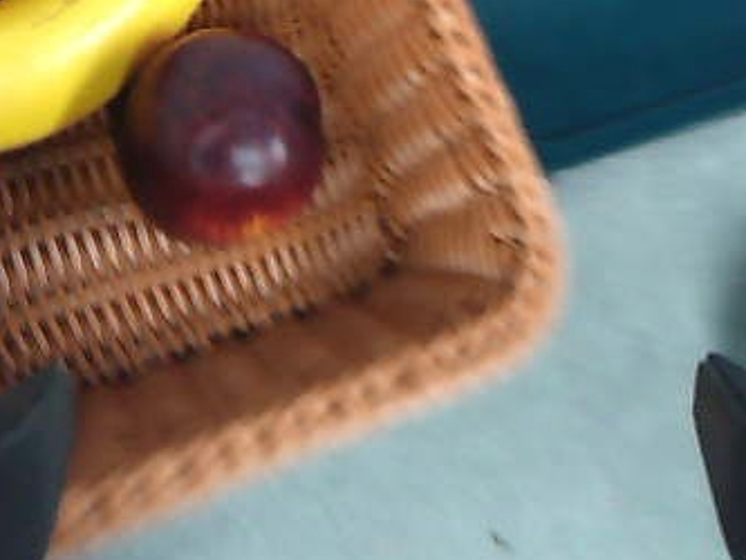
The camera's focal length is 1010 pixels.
Determine the physical width of the plum at (222, 137). [centimetres] Answer in a sentence.

I'd put it at 5.9 cm.

between the basket at (417, 256) and the plum at (222, 137) which is further from camera
Answer in a sentence.

That would be the basket.

